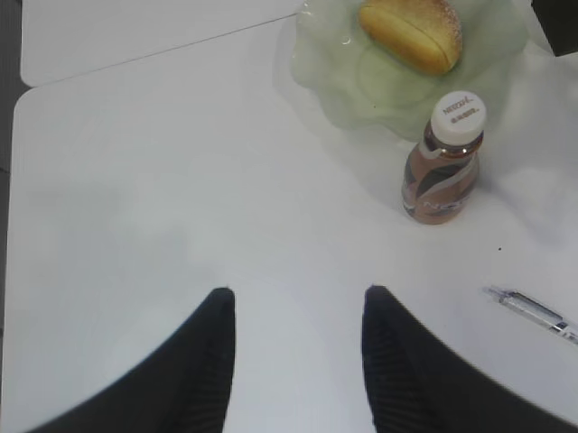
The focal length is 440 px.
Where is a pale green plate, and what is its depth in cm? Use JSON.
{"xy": [330, 87], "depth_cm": 46.9}
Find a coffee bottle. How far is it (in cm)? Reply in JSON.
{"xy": [445, 165], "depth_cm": 31.3}
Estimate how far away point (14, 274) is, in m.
0.489
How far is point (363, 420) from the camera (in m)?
0.377
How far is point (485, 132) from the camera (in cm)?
44.3
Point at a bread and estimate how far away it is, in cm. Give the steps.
Location: (412, 32)
Edge pixels: (371, 37), (461, 37)
Size in the image = 461 - 371 = 90 px
Real size ≈ 9.1 cm
Depth = focal length × real size / size in the image = 440 × 9.1 / 90 = 44.5 cm
